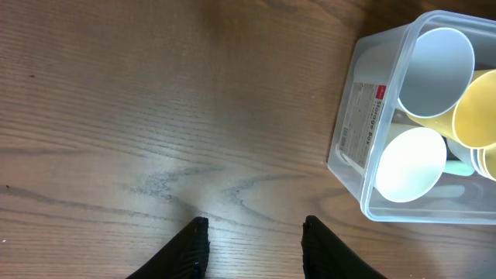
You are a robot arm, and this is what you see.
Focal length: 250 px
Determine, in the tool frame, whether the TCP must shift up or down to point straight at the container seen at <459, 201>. down
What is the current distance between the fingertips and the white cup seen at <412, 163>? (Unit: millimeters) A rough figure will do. 214 millimetres
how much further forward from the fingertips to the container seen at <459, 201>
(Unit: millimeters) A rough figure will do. 235 millimetres
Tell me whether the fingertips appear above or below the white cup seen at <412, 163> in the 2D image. below
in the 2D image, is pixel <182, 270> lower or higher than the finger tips lower
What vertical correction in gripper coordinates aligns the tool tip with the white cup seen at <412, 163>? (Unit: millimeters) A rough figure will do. 53 millimetres down
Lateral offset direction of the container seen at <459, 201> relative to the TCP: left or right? right
